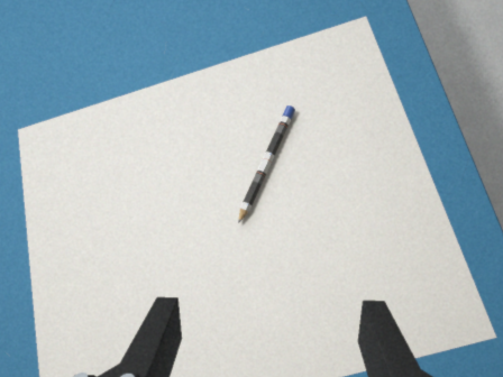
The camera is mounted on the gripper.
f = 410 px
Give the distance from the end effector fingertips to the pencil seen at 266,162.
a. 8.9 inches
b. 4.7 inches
a
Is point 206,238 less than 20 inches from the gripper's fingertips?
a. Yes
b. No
a
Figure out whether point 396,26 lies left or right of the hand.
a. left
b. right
b
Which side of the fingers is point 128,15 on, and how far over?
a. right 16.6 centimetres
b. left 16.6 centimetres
b
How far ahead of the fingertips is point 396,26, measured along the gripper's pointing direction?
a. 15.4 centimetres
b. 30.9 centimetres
b
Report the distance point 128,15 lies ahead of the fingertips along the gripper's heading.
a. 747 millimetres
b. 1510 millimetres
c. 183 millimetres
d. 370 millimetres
d
